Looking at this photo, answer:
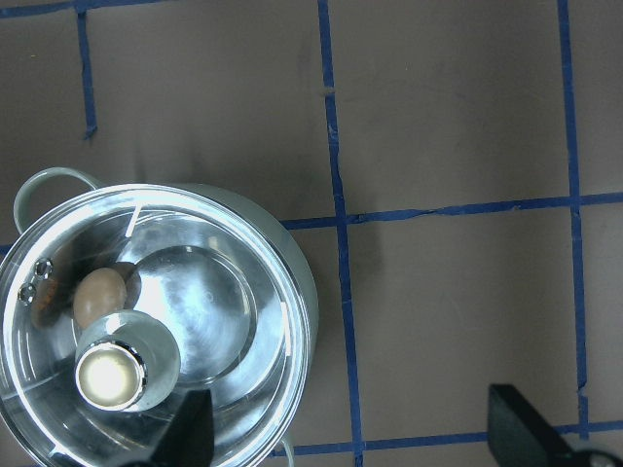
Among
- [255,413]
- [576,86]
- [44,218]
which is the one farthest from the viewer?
[576,86]

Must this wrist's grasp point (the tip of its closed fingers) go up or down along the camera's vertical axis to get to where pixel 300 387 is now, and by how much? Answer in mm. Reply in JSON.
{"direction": "down", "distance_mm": 57}

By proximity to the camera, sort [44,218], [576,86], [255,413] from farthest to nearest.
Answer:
[576,86]
[255,413]
[44,218]

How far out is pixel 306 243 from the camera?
1.497ft

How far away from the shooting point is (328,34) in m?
0.445

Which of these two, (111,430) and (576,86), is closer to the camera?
(111,430)

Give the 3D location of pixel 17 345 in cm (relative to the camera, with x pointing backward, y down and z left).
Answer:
(-34.3, 8.9, 23.0)

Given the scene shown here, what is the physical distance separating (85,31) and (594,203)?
1.767 ft

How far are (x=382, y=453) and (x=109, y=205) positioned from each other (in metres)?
0.361

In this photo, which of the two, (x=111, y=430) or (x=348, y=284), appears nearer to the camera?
(x=111, y=430)

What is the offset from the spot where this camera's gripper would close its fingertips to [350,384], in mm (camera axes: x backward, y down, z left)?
(-305, 99, -24)

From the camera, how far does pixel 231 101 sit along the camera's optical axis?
17.71 inches

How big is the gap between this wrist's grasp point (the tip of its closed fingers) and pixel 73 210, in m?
0.267

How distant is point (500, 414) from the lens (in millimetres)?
135

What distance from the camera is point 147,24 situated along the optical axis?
1.466ft

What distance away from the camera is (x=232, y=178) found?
1.490 feet

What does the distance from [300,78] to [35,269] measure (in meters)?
0.288

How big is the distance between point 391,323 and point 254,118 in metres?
0.250

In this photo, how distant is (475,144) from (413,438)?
0.308 meters

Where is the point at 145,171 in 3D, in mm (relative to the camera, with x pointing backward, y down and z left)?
(-455, -59, 174)

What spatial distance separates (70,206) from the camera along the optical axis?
33.1 cm

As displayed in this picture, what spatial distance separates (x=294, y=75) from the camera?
1.469 ft

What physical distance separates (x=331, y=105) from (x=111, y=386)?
0.315 metres

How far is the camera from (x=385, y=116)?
449mm

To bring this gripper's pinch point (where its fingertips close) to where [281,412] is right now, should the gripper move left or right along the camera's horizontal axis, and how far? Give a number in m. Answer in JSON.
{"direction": "left", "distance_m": 0.038}

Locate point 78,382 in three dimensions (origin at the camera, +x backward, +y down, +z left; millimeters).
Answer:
(-268, 91, 143)

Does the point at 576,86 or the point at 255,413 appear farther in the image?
the point at 576,86
